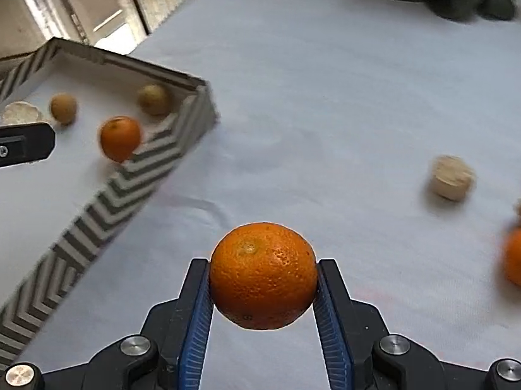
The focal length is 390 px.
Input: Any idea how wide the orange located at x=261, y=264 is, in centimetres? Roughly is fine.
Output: 3 centimetres
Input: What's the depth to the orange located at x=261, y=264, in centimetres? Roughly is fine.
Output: 11 centimetres
